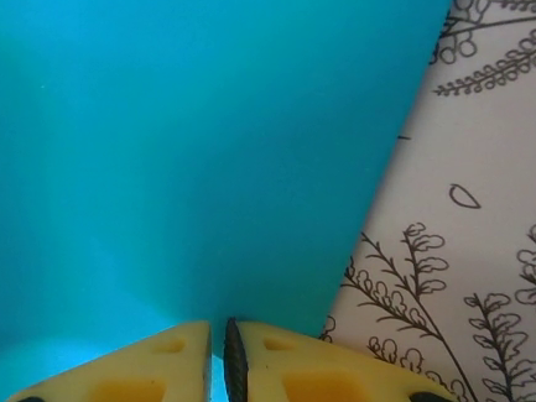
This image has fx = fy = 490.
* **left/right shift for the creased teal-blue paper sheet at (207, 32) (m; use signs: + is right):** -0.003
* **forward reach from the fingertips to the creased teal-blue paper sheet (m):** 0.009
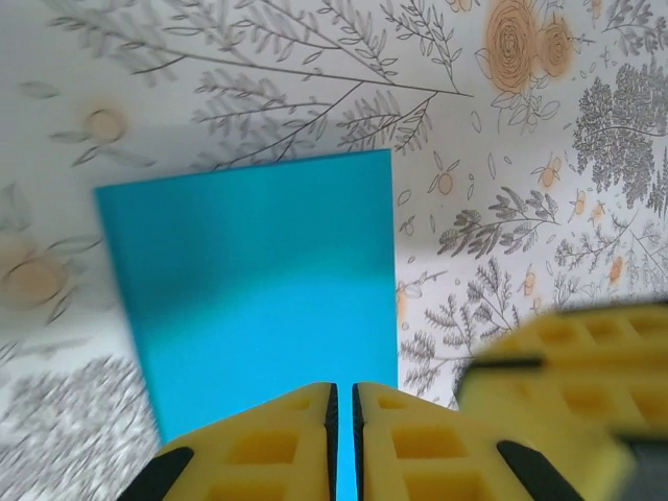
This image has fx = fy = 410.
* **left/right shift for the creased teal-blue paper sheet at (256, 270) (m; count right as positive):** -0.026
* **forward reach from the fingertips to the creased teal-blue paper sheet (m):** 0.038
